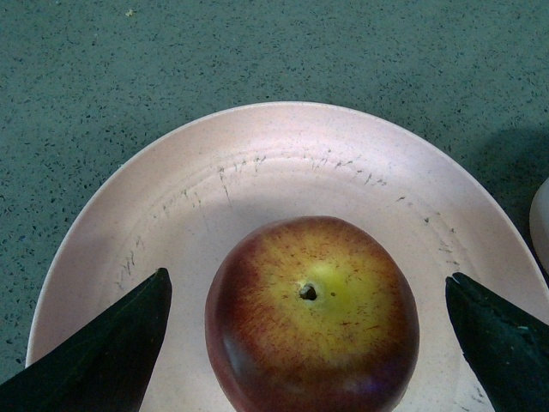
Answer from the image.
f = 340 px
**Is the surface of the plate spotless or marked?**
Marked with dark scuffs

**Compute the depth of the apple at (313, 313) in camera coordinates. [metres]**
0.100 metres

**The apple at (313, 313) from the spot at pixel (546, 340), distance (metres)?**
0.054 metres

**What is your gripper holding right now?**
Nothing, it's empty

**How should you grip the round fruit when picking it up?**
Close the fingers gently around its sides so that you don't bruise it.

